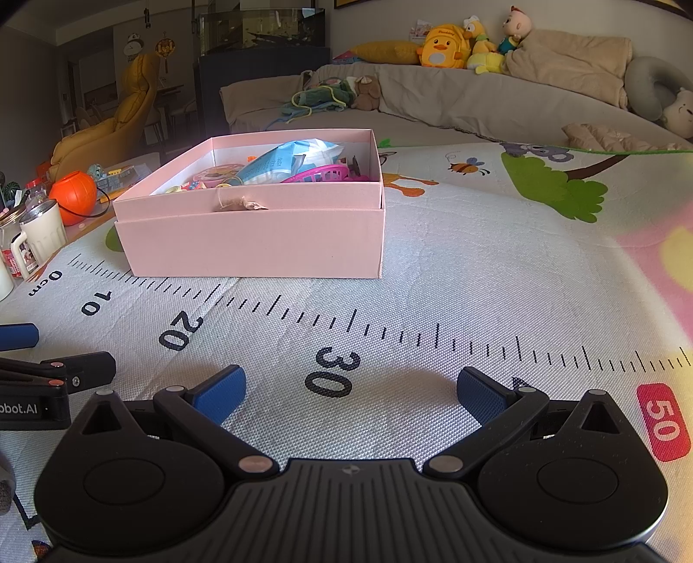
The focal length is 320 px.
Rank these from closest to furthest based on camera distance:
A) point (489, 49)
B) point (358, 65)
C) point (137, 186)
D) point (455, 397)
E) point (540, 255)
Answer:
1. point (455, 397)
2. point (137, 186)
3. point (540, 255)
4. point (489, 49)
5. point (358, 65)

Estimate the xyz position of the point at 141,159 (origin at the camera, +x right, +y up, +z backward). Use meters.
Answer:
(-0.908, 0.575, -1.091)

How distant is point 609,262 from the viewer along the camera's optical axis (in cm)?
25.2

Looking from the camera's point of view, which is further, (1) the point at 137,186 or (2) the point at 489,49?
(2) the point at 489,49

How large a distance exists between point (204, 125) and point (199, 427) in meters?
2.387

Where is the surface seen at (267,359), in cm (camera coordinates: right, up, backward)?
(-4.5, -3.6, -16.7)

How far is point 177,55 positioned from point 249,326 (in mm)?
4995

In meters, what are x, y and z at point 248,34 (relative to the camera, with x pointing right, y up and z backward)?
(-0.766, 1.908, -1.738)

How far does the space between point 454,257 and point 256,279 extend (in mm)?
153

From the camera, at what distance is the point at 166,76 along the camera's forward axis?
10.104 feet

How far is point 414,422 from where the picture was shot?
13.8 centimetres

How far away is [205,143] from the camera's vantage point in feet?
1.041

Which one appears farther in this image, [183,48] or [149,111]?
[183,48]

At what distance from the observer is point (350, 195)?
18.4 centimetres

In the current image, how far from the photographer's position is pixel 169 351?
0.548ft

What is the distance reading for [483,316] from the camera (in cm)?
19.5

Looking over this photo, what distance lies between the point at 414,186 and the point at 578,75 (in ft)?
3.043

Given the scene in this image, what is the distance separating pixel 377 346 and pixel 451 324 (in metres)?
0.049

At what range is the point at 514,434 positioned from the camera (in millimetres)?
62

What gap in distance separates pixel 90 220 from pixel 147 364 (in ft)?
2.446

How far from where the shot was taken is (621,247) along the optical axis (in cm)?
27.2

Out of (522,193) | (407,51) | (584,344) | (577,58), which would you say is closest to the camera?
(584,344)

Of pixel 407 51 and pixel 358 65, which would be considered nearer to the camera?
pixel 407 51
